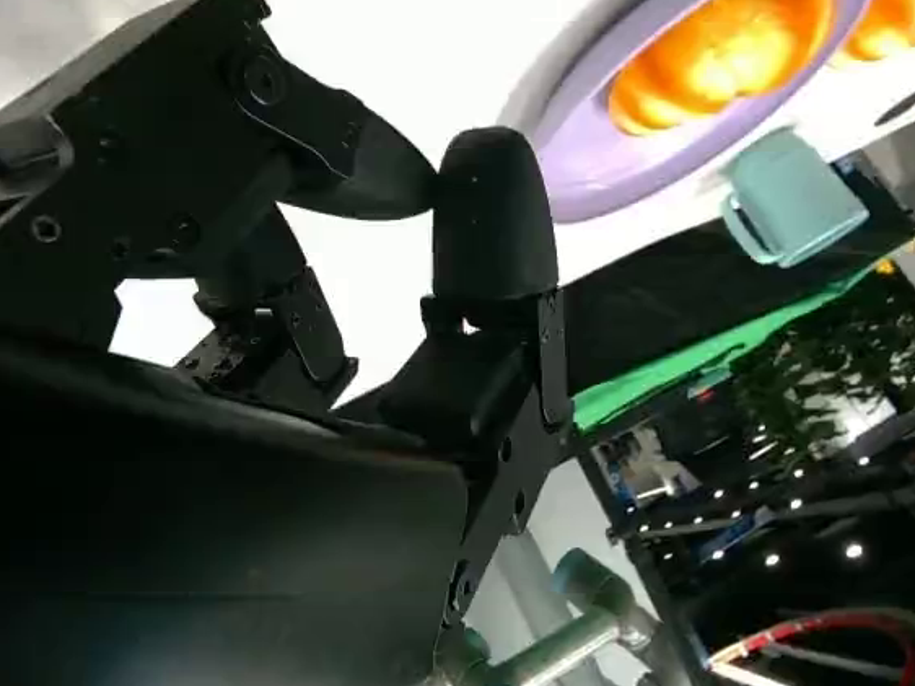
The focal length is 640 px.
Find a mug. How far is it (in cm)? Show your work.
Position in the image: (792, 206)
Endpoints: (735, 240), (827, 166)
Apparent size = √((827 − 735)² + (240 − 166)²) = 118 px
Real size ≈ 9.1 cm
Depth = focal length × real size / apparent size = 640 × 9.1 / 118 = 49.4 cm
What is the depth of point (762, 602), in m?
5.189
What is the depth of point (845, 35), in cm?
32.7
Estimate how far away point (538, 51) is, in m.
0.259
